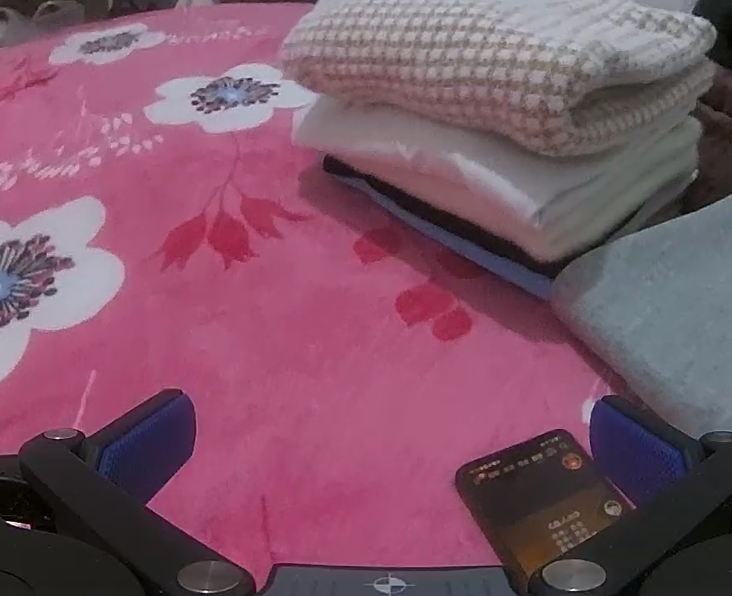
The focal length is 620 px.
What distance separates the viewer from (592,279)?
0.377m

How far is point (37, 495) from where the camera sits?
8.3 centimetres

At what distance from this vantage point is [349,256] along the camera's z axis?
19.03 inches

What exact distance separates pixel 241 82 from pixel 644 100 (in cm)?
58.8

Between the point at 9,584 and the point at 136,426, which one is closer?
the point at 9,584

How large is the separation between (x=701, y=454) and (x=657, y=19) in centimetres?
39.5

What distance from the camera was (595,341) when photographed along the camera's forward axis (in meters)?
0.364

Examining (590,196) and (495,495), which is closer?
(495,495)

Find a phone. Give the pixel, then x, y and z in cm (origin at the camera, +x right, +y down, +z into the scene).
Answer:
(543, 497), at (8.9, 10.3, 29.5)

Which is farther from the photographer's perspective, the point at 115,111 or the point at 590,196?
the point at 115,111

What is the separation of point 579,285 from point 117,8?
1.967 metres

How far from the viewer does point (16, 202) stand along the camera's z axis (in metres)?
0.538

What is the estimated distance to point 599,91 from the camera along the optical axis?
33.5 centimetres

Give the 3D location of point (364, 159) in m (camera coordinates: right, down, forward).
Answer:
(-0.001, -0.109, 0.477)

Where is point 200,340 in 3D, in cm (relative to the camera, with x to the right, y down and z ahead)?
(-11.0, 2.9, 40.0)

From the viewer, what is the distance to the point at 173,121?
0.690 m

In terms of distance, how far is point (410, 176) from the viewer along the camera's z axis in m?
0.439

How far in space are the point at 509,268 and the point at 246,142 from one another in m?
0.343
